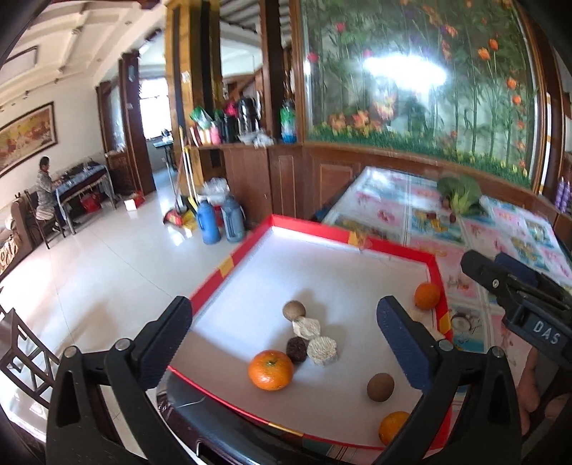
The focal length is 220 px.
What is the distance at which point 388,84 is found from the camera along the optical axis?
1.021m

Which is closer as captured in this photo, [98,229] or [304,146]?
[304,146]

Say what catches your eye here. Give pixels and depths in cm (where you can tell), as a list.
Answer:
- dark date (297,350): 17.0 cm
- red-rimmed white tray (390,250): 29.3 cm
- brown round fruit (294,309): 20.3 cm
- person (45,186)
- pale chunk (306,326): 18.7 cm

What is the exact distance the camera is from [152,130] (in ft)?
11.834

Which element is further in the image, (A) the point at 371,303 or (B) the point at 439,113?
(B) the point at 439,113

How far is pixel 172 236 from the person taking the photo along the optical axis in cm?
187.8

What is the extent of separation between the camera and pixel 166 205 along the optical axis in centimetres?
256.1

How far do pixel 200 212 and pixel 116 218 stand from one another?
5.973 feet

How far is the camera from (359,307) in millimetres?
225

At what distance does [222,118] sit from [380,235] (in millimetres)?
1536

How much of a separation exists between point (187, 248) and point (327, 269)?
1.668m

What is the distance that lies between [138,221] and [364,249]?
2.677 m

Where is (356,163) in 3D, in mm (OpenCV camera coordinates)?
(470, -468, 1320)

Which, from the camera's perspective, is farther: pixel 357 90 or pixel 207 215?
pixel 207 215

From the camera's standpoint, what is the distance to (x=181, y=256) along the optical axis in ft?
5.327

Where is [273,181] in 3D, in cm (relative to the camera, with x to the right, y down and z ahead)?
(-7.2, -39.2, 154.4)

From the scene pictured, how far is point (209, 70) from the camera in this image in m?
1.570

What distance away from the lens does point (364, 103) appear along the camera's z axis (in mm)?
1155
